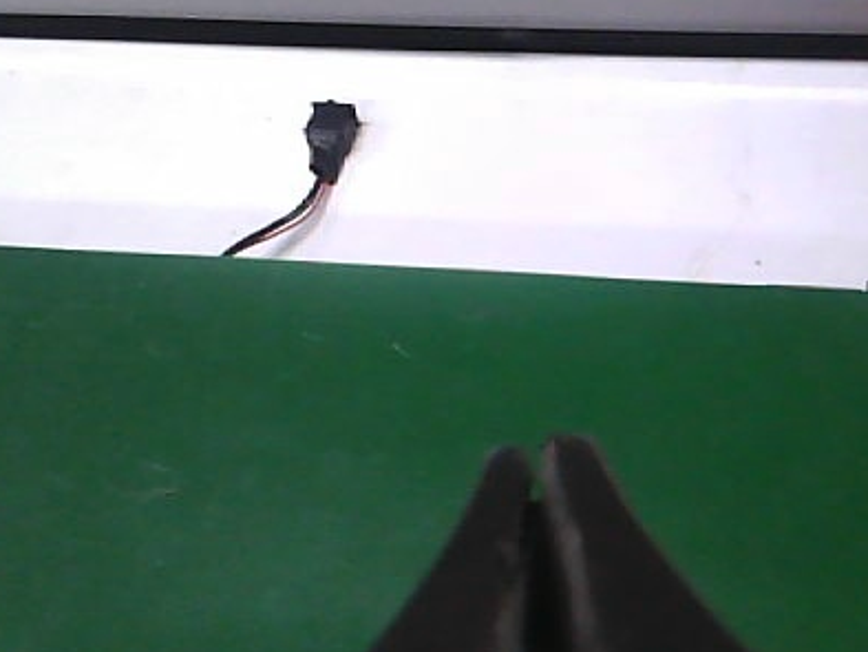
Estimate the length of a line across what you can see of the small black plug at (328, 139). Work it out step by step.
Real size: about 3.6 cm
Opposite edges: (316, 174), (341, 104)
Apparent size = sqrt((341 - 316)^2 + (174 - 104)^2) = 74 px
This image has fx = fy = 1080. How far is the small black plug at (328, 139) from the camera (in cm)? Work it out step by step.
Depth = focal length * real size / apparent size = 1080 * 3.6 / 74 = 52.5 cm
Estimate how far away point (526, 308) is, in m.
0.365
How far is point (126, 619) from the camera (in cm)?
31.9
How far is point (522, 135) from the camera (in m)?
0.505
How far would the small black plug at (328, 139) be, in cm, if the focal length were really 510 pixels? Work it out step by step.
Depth = focal length * real size / apparent size = 510 * 3.6 / 74 = 24.8 cm
